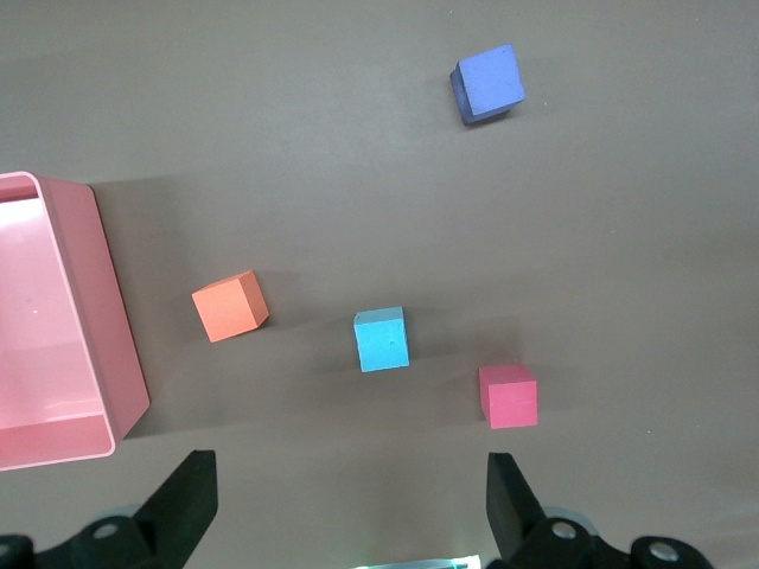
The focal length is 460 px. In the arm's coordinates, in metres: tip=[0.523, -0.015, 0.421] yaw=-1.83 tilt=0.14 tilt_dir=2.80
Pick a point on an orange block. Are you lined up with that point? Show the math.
Orange block: pixel (230, 305)
Going straight down, the gripper lands at: (378, 262)
Gap right in the picture ≈ -0.171 m
Gap up in the picture ≈ -0.037 m
Picture right, in the arm's axes = (cos(yaw), sin(yaw)) = (cos(-1.83), sin(-1.83)) = (-0.256, -0.967)
Picture up, in the arm's axes = (-sin(yaw), cos(yaw)) = (0.967, -0.256)
Move = gap right * picture right + gap up * picture up = -0.171 * (-0.256, -0.967) + (-0.037) * (0.967, -0.256) = (0.008, 0.175) m
Target = tip + move = (0.523, -0.015) + (0.008, 0.175) = (0.531, 0.160) m
Length of the move = sqrt(0.008^2 + 0.175^2) = 0.175 m
Lined up (within 0.02 m)? 0.175 >= 0.02, so no
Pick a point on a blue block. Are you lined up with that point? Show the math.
Blue block: pixel (381, 328)
Going straight down, the gripper lands at: (378, 262)
Gap right in the picture ≈ 0.002 m
Gap up in the picture ≈ -0.068 m
Picture right, in the arm's axes = (cos(yaw), sin(yaw)) = (cos(-1.83), sin(-1.83)) = (-0.256, -0.967)
Picture up, in the arm's axes = (-sin(yaw), cos(yaw)) = (0.967, -0.256)
Move = gap right * picture right + gap up * picture up = 0.002 * (-0.256, -0.967) + (-0.068) * (0.967, -0.256) = (-0.066, 0.015) m
Target = tip + move = (0.523, -0.015) + (-0.066, 0.015) = (0.457, 0.000) m
Length of the move = sqrt((-0.066)^2 + 0.015^2) = 0.068 m
Lined up (within 0.02 m)? 0.068 >= 0.02, so no
